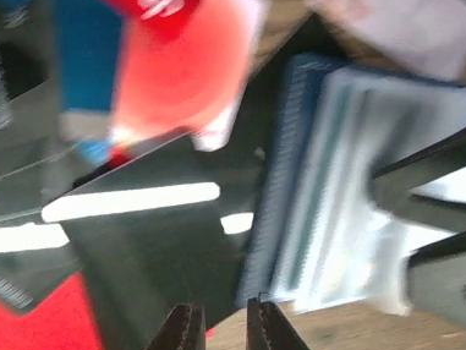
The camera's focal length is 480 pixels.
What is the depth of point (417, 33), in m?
0.193
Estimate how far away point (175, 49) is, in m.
0.153
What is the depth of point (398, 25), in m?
0.188
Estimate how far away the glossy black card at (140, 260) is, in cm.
17.0
